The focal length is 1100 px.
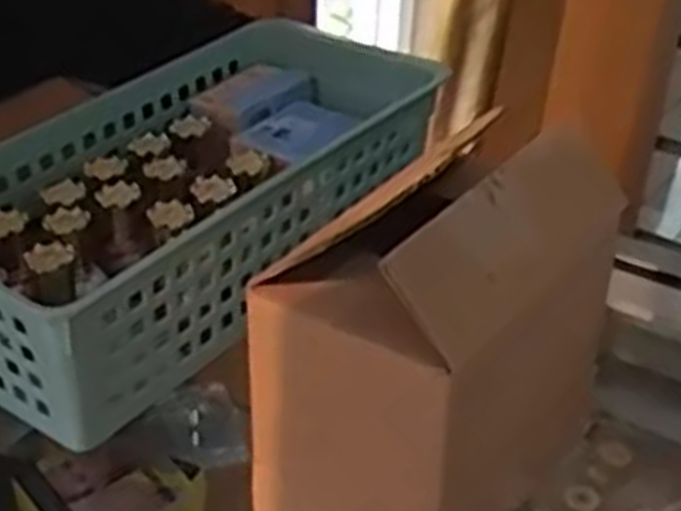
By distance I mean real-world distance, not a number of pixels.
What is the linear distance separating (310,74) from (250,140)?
0.075 meters

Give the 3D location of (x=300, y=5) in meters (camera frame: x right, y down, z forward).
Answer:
(-0.035, -0.210, 0.934)

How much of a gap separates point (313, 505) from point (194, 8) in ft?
1.673

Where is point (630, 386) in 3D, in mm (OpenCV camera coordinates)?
(524, 240, 2028)

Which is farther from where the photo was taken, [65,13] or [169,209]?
[65,13]

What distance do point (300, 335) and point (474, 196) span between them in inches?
2.95

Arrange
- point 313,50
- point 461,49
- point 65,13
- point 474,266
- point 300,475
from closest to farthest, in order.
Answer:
point 474,266
point 300,475
point 313,50
point 65,13
point 461,49

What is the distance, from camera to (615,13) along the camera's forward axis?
1620 mm

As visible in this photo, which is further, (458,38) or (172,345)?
(458,38)

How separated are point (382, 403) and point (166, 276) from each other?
0.147 metres

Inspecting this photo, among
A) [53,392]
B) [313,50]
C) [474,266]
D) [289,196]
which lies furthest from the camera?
[313,50]

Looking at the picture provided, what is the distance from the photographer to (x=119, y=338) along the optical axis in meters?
0.459

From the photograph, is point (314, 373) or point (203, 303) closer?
point (314, 373)

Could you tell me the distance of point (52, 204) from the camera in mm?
537

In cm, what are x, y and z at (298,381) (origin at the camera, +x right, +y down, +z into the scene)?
(-1.5, 4.3, 37.6)

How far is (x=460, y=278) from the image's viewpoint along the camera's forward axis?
354 millimetres

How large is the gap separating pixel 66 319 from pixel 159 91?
21.8 cm

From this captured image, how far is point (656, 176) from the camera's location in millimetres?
2042

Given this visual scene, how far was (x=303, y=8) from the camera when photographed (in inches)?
36.95

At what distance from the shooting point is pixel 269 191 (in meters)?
0.505

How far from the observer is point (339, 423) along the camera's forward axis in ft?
1.234

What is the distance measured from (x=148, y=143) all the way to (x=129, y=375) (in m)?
0.161

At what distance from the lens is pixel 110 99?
1.907 feet
